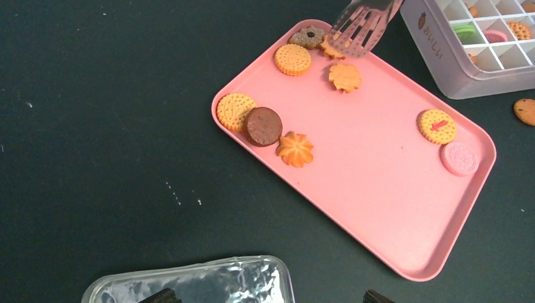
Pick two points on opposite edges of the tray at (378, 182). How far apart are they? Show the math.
Real size ≈ 30.6 cm
Edge pixels: (261, 55), (464, 221)
Size in the image = √((464 - 261)² + (221 - 55)²) = 262 px
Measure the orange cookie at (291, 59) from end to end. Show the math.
Real size ≈ 4.8 cm
Edge pixels: (274, 59), (311, 59)
Size in the image = 311 - 274 = 37 px
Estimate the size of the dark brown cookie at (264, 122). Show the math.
Real size ≈ 4.4 cm
Edge pixels: (256, 146), (269, 109)
Size in the image = √((269 - 256)² + (146 - 109)²) = 39 px
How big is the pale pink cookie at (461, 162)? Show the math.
Real size ≈ 4.4 cm
Edge pixels: (444, 145), (472, 173)
Size in the image = √((472 - 444)² + (173 - 145)²) = 40 px
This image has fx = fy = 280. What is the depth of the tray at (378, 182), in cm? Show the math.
Depth = focal length · real size / size in the image = 280 · 30.6 / 262 = 32.7 cm
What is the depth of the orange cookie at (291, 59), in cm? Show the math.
Depth = focal length · real size / size in the image = 280 · 4.8 / 37 = 36.3 cm
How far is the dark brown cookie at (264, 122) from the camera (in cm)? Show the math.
Depth = focal length · real size / size in the image = 280 · 4.4 / 39 = 31.6 cm
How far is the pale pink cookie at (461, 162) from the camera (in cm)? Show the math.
Depth = focal length · real size / size in the image = 280 · 4.4 / 40 = 30.8 cm
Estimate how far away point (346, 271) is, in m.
0.28
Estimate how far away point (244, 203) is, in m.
0.29
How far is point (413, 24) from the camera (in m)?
0.40
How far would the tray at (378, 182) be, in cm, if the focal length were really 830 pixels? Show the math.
Depth = focal length · real size / size in the image = 830 · 30.6 / 262 = 96.9 cm
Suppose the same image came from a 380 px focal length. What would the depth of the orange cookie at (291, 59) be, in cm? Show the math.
Depth = focal length · real size / size in the image = 380 · 4.8 / 37 = 49.3 cm
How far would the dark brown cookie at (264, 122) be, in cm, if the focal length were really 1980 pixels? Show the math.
Depth = focal length · real size / size in the image = 1980 · 4.4 / 39 = 223.4 cm
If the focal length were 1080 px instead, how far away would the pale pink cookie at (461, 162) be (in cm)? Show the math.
Depth = focal length · real size / size in the image = 1080 · 4.4 / 40 = 118.8 cm
